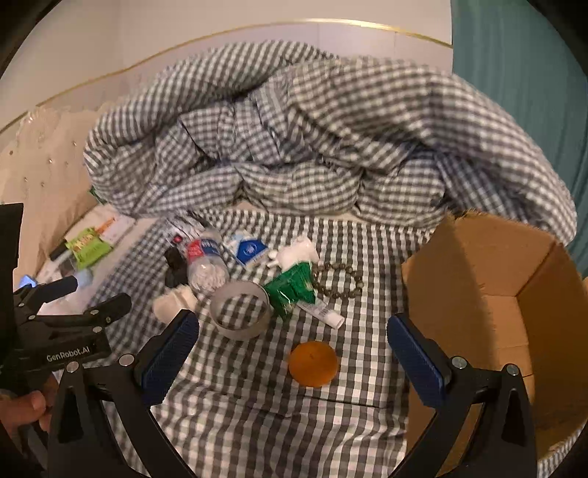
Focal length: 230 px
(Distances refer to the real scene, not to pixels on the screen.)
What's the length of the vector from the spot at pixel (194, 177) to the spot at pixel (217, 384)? Approximately 0.428 metres.
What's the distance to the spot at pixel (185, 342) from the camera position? Approximately 0.089 metres.
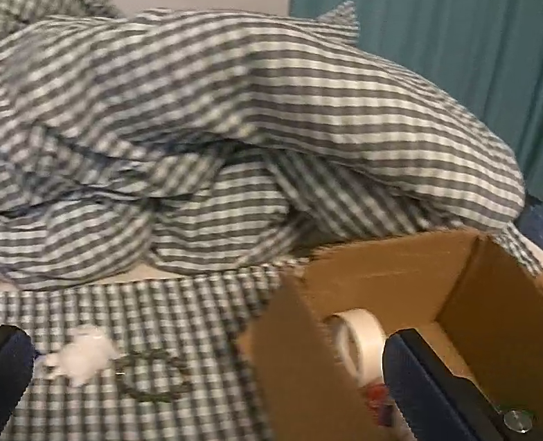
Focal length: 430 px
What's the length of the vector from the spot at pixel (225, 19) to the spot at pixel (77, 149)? Approximately 0.213 metres.
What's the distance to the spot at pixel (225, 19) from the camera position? Approximately 0.403 metres.
